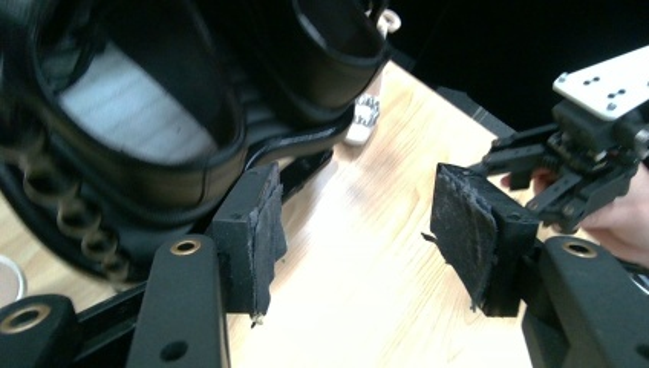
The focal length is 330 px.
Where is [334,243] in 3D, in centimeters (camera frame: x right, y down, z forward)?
(1.3, 6.5, 36.2)

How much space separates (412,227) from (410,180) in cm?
7.1

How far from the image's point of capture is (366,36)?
0.864ft

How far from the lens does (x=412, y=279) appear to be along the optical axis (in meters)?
0.36

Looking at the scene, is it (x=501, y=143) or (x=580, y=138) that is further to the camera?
(x=501, y=143)

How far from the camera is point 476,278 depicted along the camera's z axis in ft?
0.27

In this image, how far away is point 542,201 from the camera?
245 millimetres

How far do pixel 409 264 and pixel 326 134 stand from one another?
17.7 centimetres

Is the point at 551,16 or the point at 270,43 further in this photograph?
the point at 551,16

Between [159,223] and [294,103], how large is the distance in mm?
145

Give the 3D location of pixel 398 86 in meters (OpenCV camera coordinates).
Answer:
(0.125, -0.159, 0.544)

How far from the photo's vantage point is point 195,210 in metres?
0.19

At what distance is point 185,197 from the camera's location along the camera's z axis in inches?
6.81

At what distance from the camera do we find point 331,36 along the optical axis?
272mm

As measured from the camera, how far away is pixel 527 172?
29.1cm

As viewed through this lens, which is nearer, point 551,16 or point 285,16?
point 285,16
